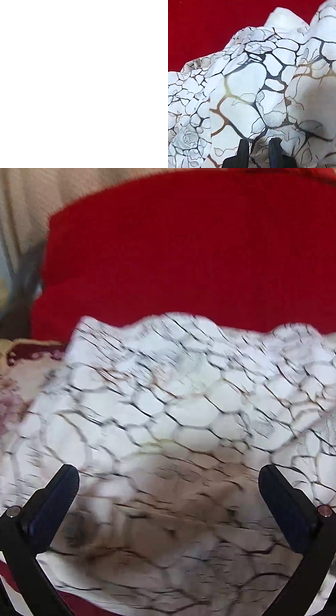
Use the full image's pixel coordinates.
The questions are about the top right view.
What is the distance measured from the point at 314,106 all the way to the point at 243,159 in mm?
56

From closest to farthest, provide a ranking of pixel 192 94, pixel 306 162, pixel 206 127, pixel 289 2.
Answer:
1. pixel 306 162
2. pixel 206 127
3. pixel 192 94
4. pixel 289 2

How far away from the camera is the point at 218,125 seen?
14.9 centimetres

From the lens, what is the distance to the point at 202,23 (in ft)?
1.48

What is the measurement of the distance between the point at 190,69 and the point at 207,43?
0.12m

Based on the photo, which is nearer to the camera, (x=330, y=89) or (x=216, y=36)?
(x=330, y=89)

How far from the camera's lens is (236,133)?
13.9 cm

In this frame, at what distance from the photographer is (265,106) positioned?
0.13 meters

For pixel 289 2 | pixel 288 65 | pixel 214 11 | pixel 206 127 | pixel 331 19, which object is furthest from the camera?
pixel 214 11

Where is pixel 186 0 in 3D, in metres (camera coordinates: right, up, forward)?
(-0.218, 0.281, 0.466)

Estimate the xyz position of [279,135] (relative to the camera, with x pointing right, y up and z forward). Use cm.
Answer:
(2.0, -3.8, 11.5)

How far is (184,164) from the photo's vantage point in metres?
0.16

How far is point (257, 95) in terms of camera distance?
0.14 meters

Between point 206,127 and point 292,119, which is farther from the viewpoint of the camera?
point 206,127

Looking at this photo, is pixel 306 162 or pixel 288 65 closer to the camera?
pixel 306 162

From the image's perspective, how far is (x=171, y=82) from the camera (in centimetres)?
30.5

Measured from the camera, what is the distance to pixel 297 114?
106 millimetres

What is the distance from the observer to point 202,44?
466 mm

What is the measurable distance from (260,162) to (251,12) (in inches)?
13.60

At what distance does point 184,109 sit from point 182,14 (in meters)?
0.39

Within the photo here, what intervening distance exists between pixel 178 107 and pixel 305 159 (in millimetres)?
237

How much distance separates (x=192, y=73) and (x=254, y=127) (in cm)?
21.3

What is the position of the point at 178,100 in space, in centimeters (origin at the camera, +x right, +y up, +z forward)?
(-13.2, -2.7, 27.1)
